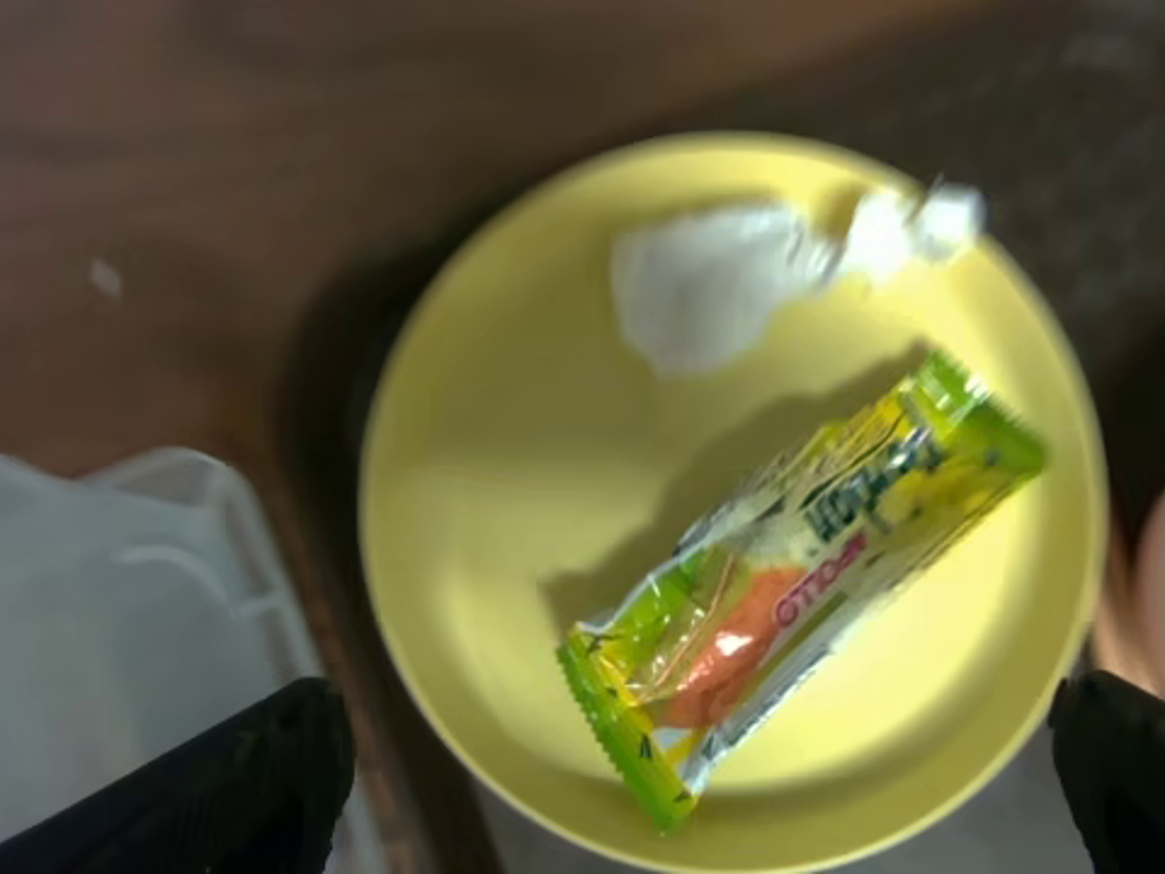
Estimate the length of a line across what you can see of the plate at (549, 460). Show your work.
True size ≈ 18.8 cm
Opposite edges: (362, 502), (1103, 502)
Size in the image = 1103 - 362 = 741 px
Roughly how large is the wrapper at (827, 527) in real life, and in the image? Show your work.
True size ≈ 13.7 cm
Opposite edges: (604, 746), (977, 381)
Size in the image = √((977 - 604)² + (746 - 381)²) = 522 px
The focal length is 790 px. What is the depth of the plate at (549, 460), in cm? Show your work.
Distance = focal length × true size / size in the image = 790 × 18.8 / 741 = 20.0 cm
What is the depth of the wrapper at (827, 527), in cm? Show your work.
Distance = focal length × true size / size in the image = 790 × 13.7 / 522 = 20.7 cm
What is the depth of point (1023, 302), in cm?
21.1
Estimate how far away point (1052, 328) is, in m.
0.23
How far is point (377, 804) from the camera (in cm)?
20.2
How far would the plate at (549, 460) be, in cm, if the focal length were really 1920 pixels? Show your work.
Distance = focal length × true size / size in the image = 1920 × 18.8 / 741 = 48.7 cm
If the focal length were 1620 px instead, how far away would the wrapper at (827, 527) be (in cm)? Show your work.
Distance = focal length × true size / size in the image = 1620 × 13.7 / 522 = 42.5 cm
